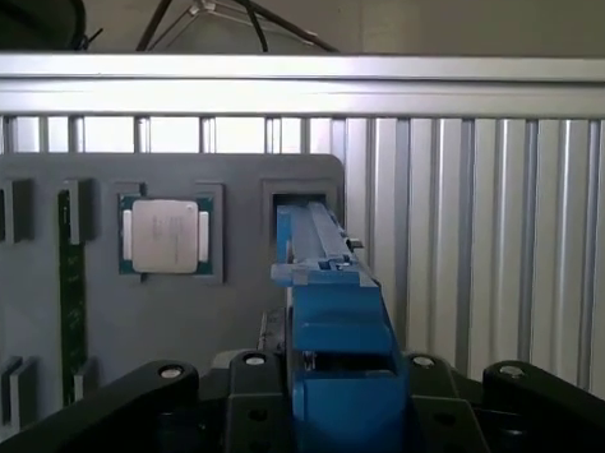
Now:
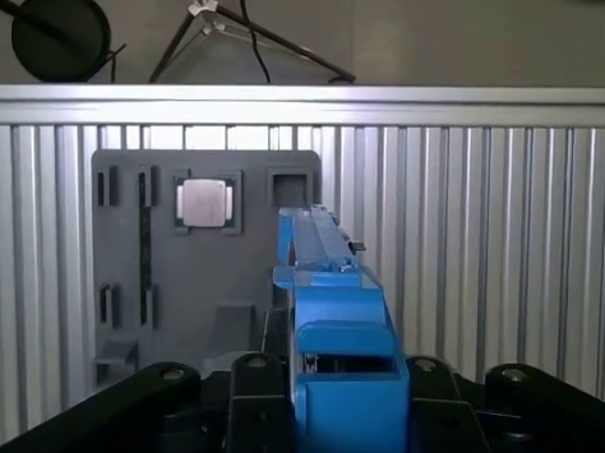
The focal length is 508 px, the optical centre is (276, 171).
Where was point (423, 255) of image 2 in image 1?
[495, 312]
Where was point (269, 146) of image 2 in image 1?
[267, 147]
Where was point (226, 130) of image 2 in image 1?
[201, 124]
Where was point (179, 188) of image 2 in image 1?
[126, 213]
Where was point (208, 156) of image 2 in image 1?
[173, 162]
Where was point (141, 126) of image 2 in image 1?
[70, 118]
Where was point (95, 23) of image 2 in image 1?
[67, 4]
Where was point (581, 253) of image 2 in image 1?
out of view
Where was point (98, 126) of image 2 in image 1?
[6, 118]
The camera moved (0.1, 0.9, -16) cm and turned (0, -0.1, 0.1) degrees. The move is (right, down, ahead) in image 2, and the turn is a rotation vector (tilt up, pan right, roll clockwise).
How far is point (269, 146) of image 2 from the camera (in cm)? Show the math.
Same point in image 1: (267, 147)
Lens distortion: small
Corrected for the turn = (267, 147) rotated by (0, 0.1, -0.1) degrees = (268, 147)
Disparity in x = 268 - 269 = -1 px, too small to triangulate
Depth ~ 46.8 cm
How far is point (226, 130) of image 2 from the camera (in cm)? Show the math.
Same point in image 1: (201, 124)
Lens distortion: small
Corrected for the turn = (201, 124) rotated by (0, 0.1, -0.1) degrees = (202, 124)
Disparity in x = 202 - 226 = -24 px
Pixels from centre = 202 - 276 = -74 px
Depth = (focal length * move right - pixels from centre * move ahead) / disparity = (508 * 0.1 - (-74) * (-16)) / (-24) = (50.8 - 1184) / (-24) = -1133.2 / (-24) = 47.2 cm
